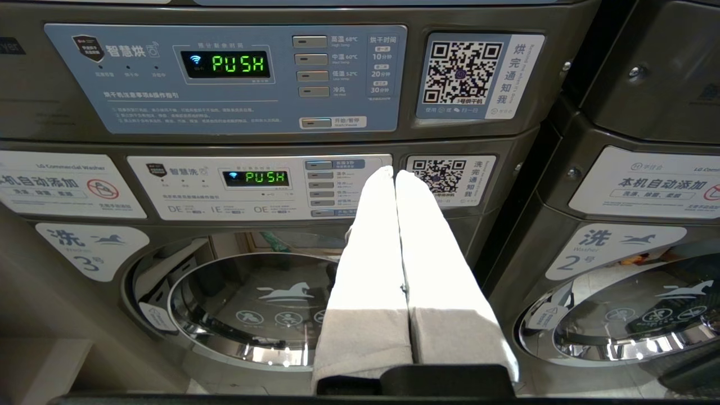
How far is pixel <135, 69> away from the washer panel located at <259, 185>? 162 millimetres
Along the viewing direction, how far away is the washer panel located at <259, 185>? 421 millimetres
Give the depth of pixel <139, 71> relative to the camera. 311 millimetres
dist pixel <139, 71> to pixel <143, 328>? 622 millimetres
